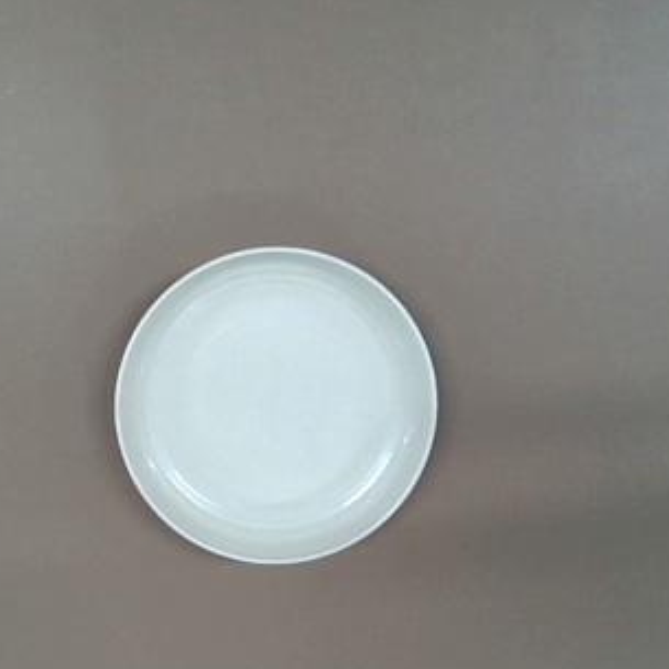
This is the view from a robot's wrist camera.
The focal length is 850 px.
> need width of the beige plate near [277, 406]
[A] 33.6 centimetres
[B] 19.9 centimetres
B
> What's the camera depth reading for the beige plate near [277, 406]?
[A] 117.9 centimetres
[B] 53.9 centimetres
[C] 24.6 centimetres
B
